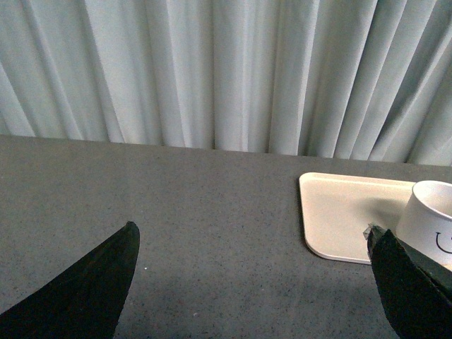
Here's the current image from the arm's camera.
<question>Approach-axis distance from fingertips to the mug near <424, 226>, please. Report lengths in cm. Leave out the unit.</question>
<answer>20.8</answer>
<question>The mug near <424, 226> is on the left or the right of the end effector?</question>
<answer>right</answer>
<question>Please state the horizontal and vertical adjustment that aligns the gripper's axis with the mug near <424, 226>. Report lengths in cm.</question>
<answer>25.6 right, then 17.7 down</answer>
